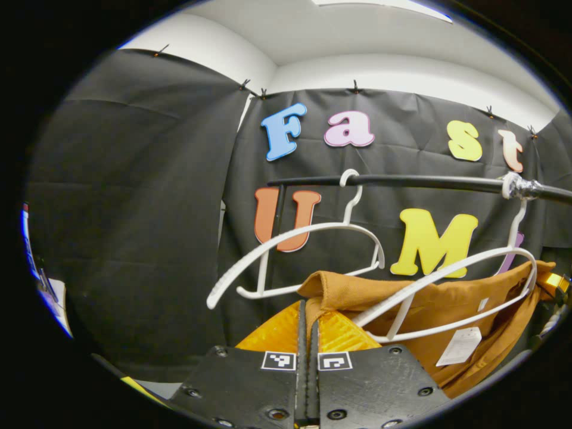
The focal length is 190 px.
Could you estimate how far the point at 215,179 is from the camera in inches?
32.49

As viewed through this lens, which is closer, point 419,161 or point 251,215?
point 419,161

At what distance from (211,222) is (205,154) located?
34.9 cm

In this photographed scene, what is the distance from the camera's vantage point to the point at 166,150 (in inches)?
24.68

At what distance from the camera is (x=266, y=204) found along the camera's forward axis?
834mm

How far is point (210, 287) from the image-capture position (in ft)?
2.690

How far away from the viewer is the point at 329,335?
0.084 meters

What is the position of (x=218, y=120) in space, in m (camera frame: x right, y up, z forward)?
(-0.339, 0.511, 0.781)

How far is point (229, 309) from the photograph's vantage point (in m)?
0.890

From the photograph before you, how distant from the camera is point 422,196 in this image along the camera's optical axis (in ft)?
1.842

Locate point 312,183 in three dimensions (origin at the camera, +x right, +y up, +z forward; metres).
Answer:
(0.043, 0.059, 0.309)

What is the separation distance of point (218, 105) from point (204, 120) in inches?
4.93

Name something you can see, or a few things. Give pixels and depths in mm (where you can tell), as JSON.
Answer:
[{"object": "white hanger", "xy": [454, 280]}, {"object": "black rail", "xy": [429, 183], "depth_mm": 163}, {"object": "brown garment", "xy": [441, 309]}]

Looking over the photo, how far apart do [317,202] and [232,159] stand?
491 mm

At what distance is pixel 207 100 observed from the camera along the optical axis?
0.701m

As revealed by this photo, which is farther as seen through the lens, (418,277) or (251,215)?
(251,215)

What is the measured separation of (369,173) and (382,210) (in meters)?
0.169
